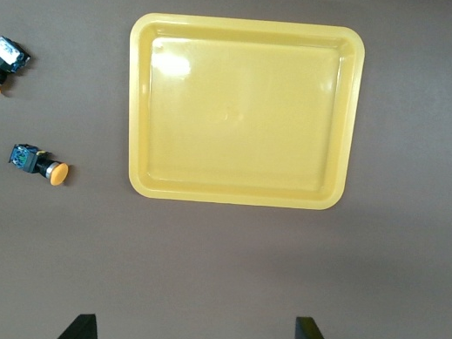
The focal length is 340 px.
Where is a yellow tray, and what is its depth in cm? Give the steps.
Location: (243, 105)
Edge pixels: (130, 103), (353, 119)
Span in the image = sqrt((353 - 130)^2 + (119 - 103)^2) = 224 px
Real span: about 33.4 cm
Depth = focal length * real span / span in the image = 340 * 33.4 / 224 = 50.7 cm
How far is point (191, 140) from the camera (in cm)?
53.4
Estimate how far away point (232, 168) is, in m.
0.544
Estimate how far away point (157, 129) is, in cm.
53.0
